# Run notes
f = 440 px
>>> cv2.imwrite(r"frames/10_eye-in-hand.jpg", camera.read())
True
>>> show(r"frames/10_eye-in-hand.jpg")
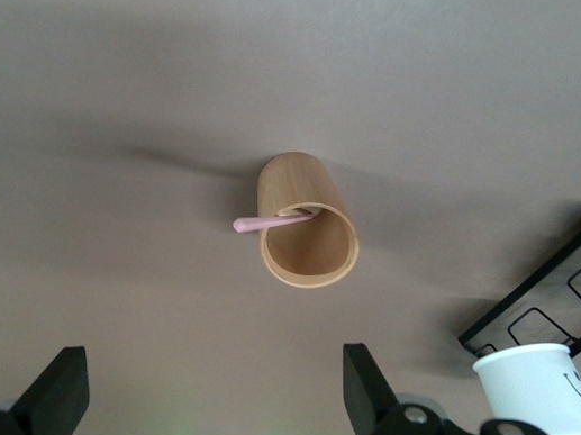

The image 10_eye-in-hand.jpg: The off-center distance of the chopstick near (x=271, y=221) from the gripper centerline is 3 centimeters to the right.
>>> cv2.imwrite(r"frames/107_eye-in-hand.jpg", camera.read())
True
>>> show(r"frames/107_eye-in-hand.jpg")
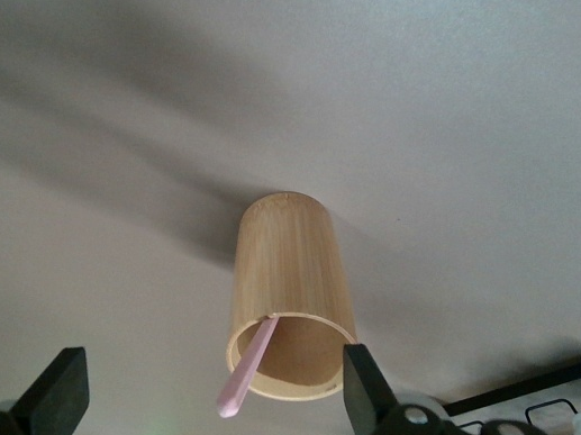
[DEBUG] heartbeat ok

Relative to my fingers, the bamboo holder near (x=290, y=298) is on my right.
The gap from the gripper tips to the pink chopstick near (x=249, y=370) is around 3 centimeters.
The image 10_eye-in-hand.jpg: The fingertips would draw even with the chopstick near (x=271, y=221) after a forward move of 18 centimeters.
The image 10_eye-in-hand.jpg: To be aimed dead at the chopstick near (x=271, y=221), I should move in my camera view up.
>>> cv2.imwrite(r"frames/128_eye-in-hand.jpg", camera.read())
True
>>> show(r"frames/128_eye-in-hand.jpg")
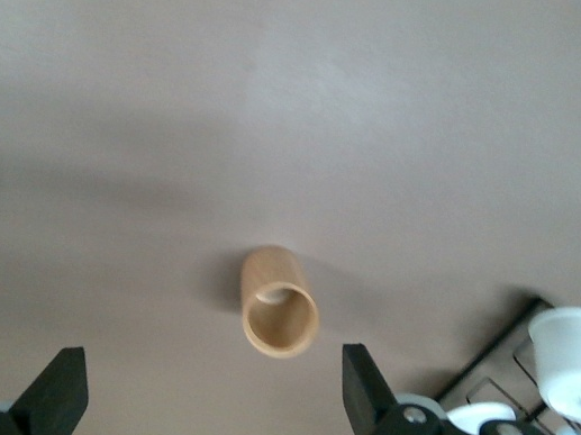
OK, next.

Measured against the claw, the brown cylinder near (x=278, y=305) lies right.
